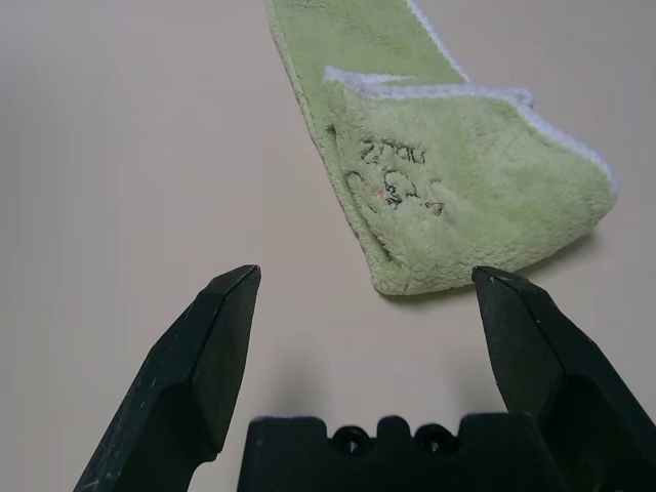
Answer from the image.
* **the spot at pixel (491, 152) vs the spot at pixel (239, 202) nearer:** The spot at pixel (491, 152)
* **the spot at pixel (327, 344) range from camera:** 179 millimetres
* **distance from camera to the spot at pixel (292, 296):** 190 millimetres
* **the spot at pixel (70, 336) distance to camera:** 167 millimetres
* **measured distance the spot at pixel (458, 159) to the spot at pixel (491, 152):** 15 millimetres
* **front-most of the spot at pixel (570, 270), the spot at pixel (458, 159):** The spot at pixel (458, 159)
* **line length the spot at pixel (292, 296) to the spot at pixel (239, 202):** 62 millimetres
